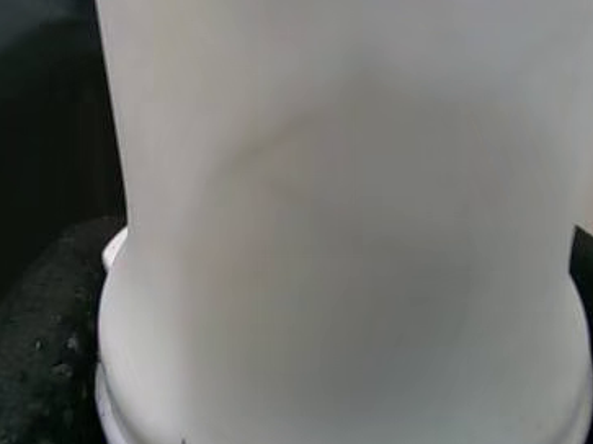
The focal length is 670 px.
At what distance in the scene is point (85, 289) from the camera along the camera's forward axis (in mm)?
70

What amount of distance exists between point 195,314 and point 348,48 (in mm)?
26

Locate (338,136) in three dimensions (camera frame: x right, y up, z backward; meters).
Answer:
(0.003, 0.007, -0.054)

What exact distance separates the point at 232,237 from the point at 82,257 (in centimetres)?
2.6

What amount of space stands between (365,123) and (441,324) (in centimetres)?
1.8

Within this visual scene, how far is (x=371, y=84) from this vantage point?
5.2cm

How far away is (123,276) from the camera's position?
6.5 centimetres

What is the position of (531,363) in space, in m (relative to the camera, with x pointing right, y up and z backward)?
(0.021, -0.013, -0.062)

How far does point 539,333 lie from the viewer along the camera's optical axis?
0.06m

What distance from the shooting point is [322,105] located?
5.3cm

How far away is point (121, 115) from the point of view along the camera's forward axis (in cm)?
5.9

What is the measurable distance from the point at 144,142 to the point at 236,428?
26 millimetres

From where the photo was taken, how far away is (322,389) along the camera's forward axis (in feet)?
0.19

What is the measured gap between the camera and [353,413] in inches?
2.29

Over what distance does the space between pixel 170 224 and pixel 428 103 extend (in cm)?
2.4

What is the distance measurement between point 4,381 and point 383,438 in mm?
34

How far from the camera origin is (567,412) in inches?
2.55

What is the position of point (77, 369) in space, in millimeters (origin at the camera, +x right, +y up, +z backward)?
(-21, -14, -65)
